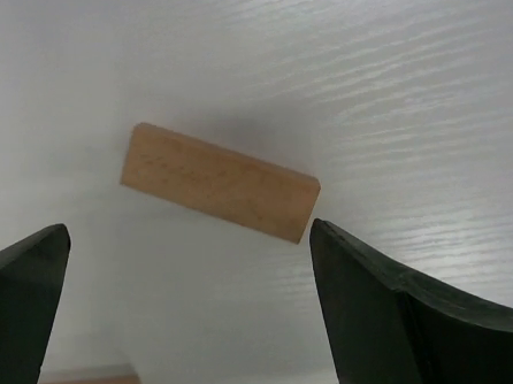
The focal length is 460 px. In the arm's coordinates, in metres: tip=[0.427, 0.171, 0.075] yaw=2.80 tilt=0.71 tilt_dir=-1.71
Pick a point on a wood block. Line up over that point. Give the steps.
Wood block: at (206, 177)
Where the gripper would land: (203, 211)
Offset right in the picture ≈ 0.001 m
Offset up in the picture ≈ 0.013 m
Picture right, in the arm's axes = (cos(yaw), sin(yaw)) = (cos(2.80), sin(2.80)) = (-0.942, 0.335)
Picture up, in the arm's axes = (-sin(yaw), cos(yaw)) = (-0.335, -0.942)
Move = offset right × picture right + offset up × picture up = 0.001 × (-0.942, 0.335) + 0.013 × (-0.335, -0.942) = (-0.005, -0.012) m
New position = tip + move = (0.427, 0.171) + (-0.005, -0.012) = (0.422, 0.159) m
Distance to move = √((-0.005)² + (-0.012)²) = 0.013 m
Lined up to begin with (within 0.02 m)? 0.013 < 0.02, so yes
